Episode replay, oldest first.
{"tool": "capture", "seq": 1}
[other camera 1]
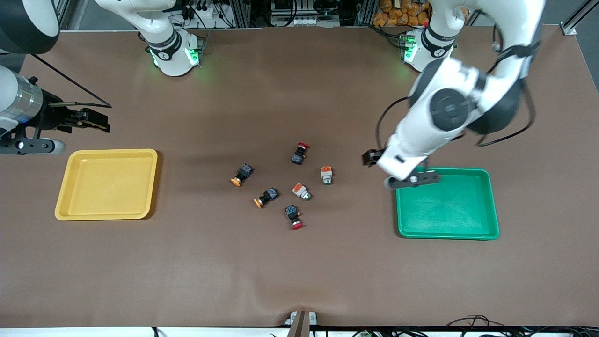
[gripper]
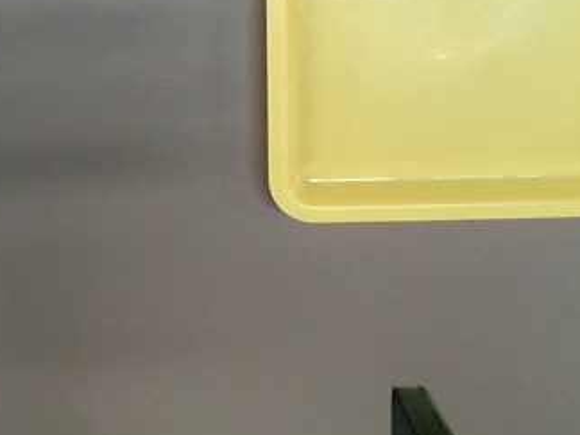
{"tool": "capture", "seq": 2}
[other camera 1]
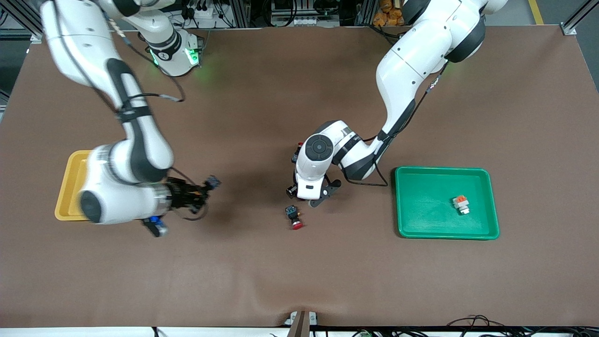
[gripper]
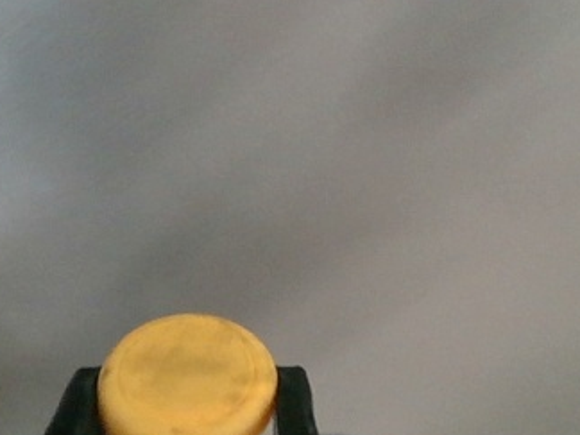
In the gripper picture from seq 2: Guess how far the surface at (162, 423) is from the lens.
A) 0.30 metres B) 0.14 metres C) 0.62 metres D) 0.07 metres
B)
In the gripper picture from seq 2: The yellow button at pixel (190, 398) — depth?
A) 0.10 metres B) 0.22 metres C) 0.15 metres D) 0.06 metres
C)
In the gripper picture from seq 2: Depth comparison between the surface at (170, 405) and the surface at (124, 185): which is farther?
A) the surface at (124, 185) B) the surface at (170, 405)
A)
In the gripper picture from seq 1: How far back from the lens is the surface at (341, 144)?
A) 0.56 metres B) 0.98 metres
A)
